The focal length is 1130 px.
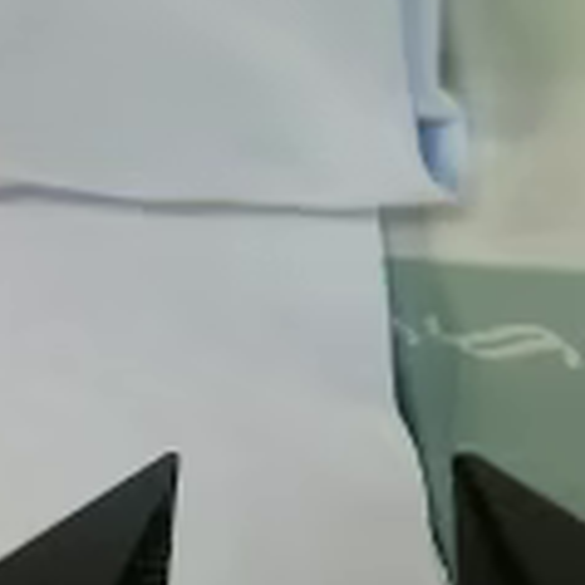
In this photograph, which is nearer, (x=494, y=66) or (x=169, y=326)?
(x=494, y=66)

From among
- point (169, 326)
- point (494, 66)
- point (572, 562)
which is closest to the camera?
point (572, 562)

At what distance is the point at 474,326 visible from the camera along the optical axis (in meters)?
0.247

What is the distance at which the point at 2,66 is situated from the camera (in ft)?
0.883

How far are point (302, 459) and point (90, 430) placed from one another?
0.074 metres

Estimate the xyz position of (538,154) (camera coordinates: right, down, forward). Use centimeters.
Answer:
(4.7, -2.7, 21.6)

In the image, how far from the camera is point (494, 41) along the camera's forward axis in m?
0.208

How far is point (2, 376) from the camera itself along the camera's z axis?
345mm

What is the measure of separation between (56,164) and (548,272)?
0.409ft

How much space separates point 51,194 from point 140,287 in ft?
0.107

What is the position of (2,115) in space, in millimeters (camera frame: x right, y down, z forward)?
(-72, -44, 279)

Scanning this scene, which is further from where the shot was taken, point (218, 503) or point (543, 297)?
point (218, 503)

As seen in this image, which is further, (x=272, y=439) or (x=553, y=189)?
(x=272, y=439)

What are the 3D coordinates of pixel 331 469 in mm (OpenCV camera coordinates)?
(10, 47, 297)

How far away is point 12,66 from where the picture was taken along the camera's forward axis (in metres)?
0.268

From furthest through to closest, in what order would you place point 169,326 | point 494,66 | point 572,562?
point 169,326 > point 494,66 > point 572,562

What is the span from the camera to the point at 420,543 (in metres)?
0.296

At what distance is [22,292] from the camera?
0.316 m

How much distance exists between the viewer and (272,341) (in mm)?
280

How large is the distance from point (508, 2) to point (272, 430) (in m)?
0.139

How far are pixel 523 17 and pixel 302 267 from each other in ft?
0.273

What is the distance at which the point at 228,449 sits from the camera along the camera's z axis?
1.025 ft

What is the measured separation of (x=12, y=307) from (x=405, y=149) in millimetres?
143
